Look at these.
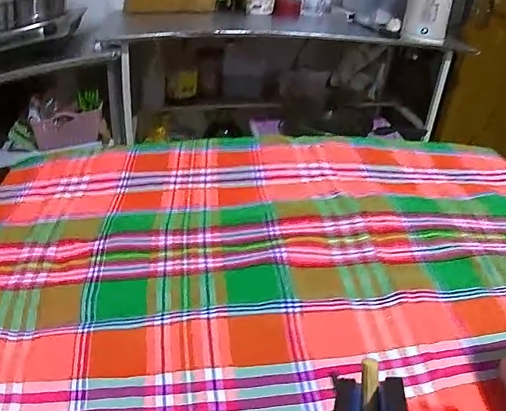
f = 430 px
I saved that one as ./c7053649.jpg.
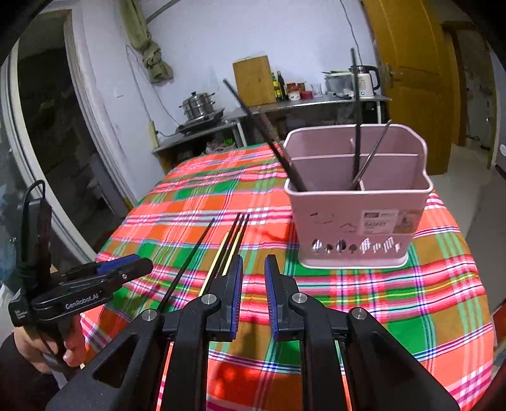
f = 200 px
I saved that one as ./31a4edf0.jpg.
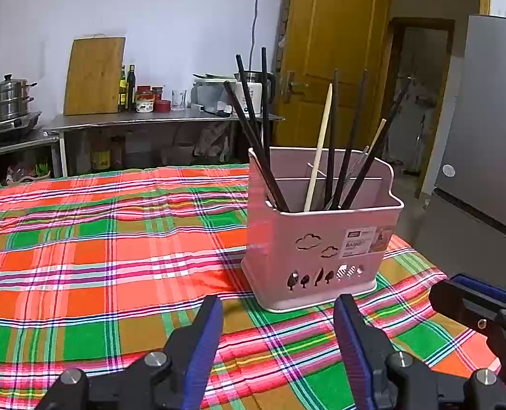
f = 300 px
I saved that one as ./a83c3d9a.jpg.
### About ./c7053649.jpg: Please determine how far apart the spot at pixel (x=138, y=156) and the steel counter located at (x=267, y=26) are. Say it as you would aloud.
Eighty-three centimetres.

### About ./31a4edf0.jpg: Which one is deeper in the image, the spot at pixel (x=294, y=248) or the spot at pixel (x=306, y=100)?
The spot at pixel (x=306, y=100).

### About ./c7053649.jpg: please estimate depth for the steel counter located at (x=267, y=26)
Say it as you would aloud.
One hundred twenty-two centimetres.

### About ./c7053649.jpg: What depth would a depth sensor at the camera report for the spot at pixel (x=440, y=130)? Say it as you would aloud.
One hundred fifty-four centimetres.

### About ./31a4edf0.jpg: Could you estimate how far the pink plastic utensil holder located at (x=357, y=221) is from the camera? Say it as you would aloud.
Sixteen centimetres.

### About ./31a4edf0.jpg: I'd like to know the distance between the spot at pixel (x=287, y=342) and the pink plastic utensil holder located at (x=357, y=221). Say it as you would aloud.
Fourteen centimetres.

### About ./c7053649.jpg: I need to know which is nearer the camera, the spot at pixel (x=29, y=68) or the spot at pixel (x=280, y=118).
The spot at pixel (x=29, y=68).

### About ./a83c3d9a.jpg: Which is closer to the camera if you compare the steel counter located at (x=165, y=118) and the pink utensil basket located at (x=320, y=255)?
The pink utensil basket.

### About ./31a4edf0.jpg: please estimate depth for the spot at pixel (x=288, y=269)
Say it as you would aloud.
Twenty-three centimetres.

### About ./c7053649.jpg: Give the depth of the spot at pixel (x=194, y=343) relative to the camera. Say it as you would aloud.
Thirty centimetres.

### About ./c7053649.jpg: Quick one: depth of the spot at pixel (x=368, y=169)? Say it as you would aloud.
Fifty-four centimetres.

